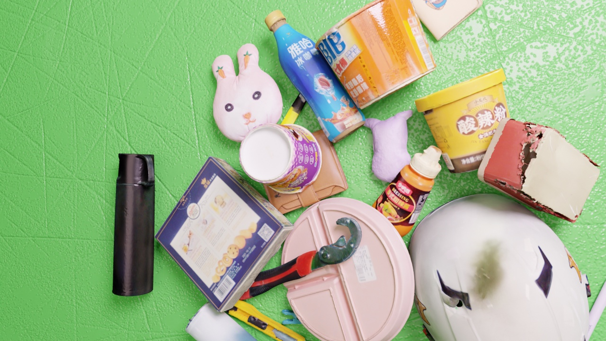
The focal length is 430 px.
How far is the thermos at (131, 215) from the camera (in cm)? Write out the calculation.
Edge pixels: (136, 154), (132, 295)
True size parallel to the image plane ≈ 24.5 cm
Apparent size = sqrt((136 - 132)^2 + (295 - 154)^2) = 141 px
Distance = focal length * true size / apparent size = 430 * 24.5 / 141 = 74.7 cm
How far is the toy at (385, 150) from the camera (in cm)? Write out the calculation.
Edge pixels: (390, 117), (390, 182)
True size parallel to the image plane ≈ 9.9 cm
Apparent size = 182 - 117 = 65 px
Distance = focal length * true size / apparent size = 430 * 9.9 / 65 = 65.5 cm
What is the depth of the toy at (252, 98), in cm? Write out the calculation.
Edge pixels: (220, 55), (257, 126)
True size parallel to the image plane ≈ 13.1 cm
Apparent size = sqrt((257 - 220)^2 + (126 - 55)^2) = 80 px
Distance = focal length * true size / apparent size = 430 * 13.1 / 80 = 70.4 cm
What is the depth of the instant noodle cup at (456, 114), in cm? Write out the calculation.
Edge pixels: (416, 109), (505, 75)
True size parallel to the image plane ≈ 13.0 cm
Apparent size = sqrt((505 - 416)^2 + (109 - 75)^2) = 95 px
Distance = focal length * true size / apparent size = 430 * 13.0 / 95 = 58.8 cm
